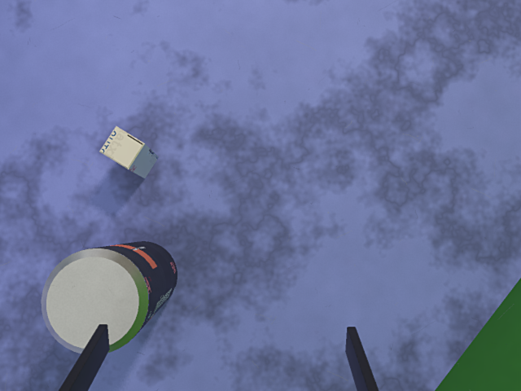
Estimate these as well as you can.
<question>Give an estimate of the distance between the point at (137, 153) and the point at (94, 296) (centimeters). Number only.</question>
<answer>11.1</answer>
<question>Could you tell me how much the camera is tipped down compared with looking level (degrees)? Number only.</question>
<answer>85</answer>
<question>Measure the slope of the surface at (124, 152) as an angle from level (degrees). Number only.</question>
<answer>0</answer>
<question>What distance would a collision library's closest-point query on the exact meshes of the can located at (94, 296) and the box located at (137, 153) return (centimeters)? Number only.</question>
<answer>4.9</answer>
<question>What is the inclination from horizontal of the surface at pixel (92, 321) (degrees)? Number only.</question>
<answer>0</answer>
